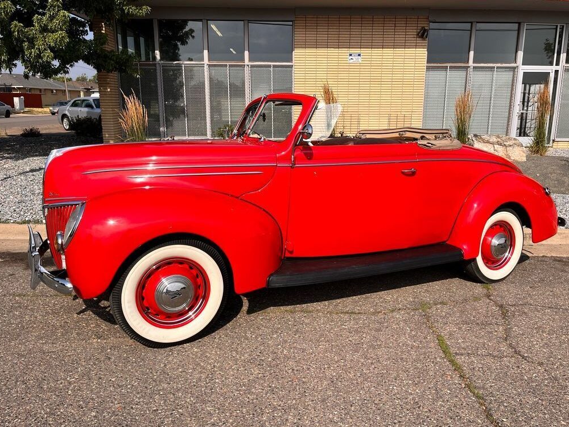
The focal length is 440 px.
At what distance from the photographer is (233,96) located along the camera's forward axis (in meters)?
12.2

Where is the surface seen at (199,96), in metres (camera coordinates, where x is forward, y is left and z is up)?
(12.16, 2.36, 3.24)

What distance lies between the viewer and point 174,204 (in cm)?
289

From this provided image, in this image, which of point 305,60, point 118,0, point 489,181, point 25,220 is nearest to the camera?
point 489,181

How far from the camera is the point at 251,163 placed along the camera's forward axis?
10.9 feet

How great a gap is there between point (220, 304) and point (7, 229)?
406 cm

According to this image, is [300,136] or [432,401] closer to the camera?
[432,401]

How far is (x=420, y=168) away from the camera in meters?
3.79

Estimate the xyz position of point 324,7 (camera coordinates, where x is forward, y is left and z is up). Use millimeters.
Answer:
(11544, -1061, 5448)

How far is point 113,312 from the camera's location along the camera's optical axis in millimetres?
2886

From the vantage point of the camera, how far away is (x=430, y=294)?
12.9 ft

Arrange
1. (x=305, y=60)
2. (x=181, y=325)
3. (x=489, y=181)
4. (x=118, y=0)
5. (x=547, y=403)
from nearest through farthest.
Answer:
(x=547, y=403) < (x=181, y=325) < (x=489, y=181) < (x=118, y=0) < (x=305, y=60)

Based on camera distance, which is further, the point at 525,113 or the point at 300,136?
the point at 525,113

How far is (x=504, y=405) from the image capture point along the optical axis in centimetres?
241

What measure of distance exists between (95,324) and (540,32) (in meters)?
13.7

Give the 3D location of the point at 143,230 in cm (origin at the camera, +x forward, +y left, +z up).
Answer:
(277, 89, -11)

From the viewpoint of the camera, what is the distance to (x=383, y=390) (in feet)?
8.34

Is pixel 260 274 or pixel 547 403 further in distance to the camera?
pixel 260 274

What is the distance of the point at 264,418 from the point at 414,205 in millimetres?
2264

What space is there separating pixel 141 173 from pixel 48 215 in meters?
0.78

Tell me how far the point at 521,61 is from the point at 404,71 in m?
3.38

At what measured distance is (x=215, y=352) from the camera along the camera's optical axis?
9.72ft

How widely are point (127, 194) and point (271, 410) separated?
1.63 metres
